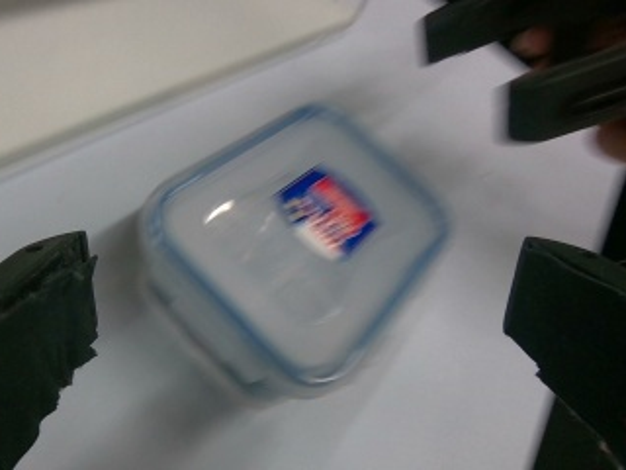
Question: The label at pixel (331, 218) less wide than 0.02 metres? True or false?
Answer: false

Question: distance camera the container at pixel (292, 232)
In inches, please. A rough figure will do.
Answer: Maybe 6 inches.

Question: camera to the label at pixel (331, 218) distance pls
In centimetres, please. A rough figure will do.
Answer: Approximately 17 centimetres.

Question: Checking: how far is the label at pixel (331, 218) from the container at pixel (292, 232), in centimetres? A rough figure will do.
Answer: Around 2 centimetres.

